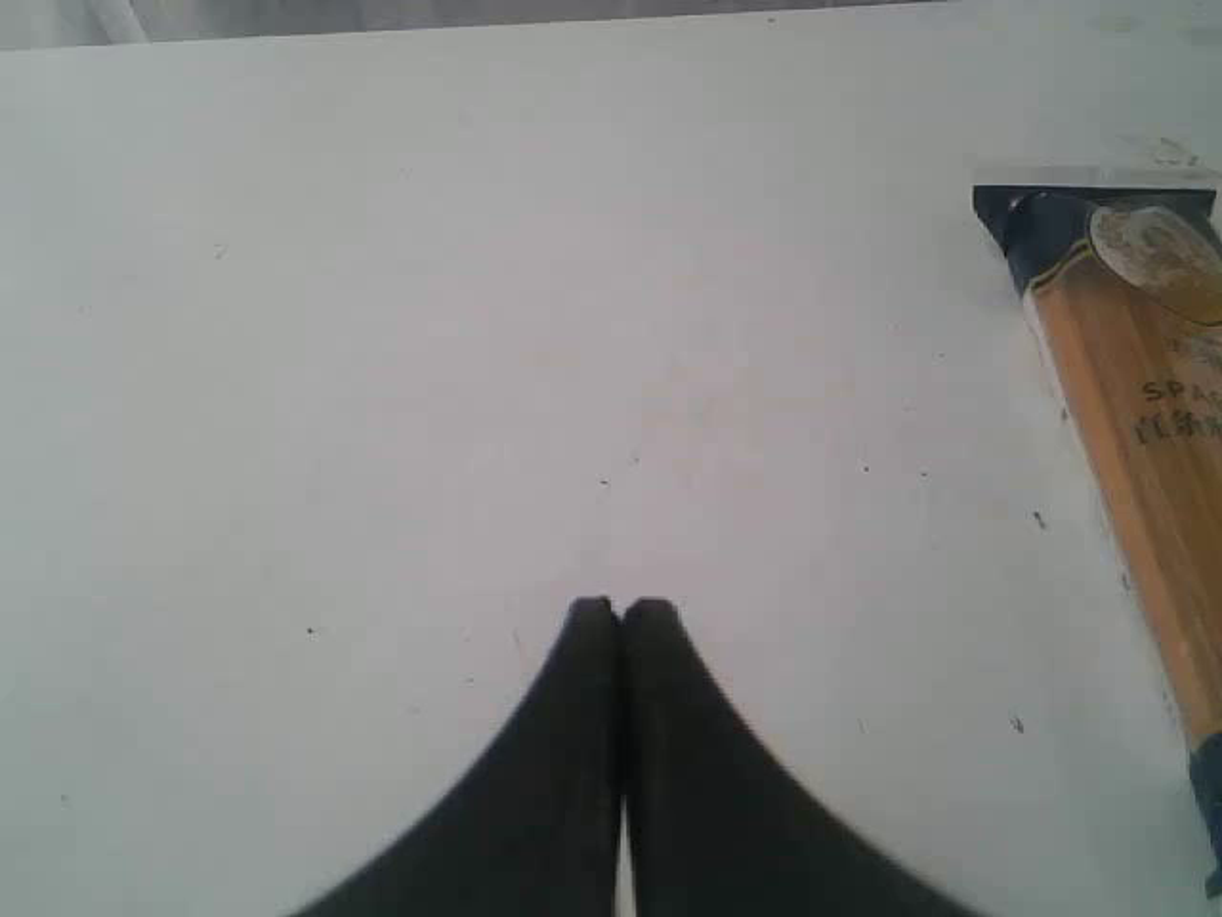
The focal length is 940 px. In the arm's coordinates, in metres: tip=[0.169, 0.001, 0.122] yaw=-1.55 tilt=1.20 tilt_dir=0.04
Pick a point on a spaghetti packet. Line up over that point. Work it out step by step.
Spaghetti packet: at (1148, 421)
Where the gripper would land: below the picture
Gap right in the picture ≈ 0.164 m
Gap up in the picture ≈ 0.155 m
Picture right, in the arm's axes = (cos(yaw), sin(yaw)) = (cos(-1.55), sin(-1.55)) = (0.021, -1.000)
Picture up, in the arm's axes = (-sin(yaw), cos(yaw)) = (1.000, 0.021)
Move = gap right × picture right + gap up × picture up = 0.164 × (0.021, -1.000) + 0.155 × (1.000, 0.021) = (0.158, -0.161) m
New position = tip + move = (0.169, 0.001) + (0.158, -0.161) = (0.327, -0.160) m
Length of the move = √(0.158² + (-0.161)²) = 0.226 m
Lined up before moving (within 0.02 m)? 0.226 ≥ 0.02, so no
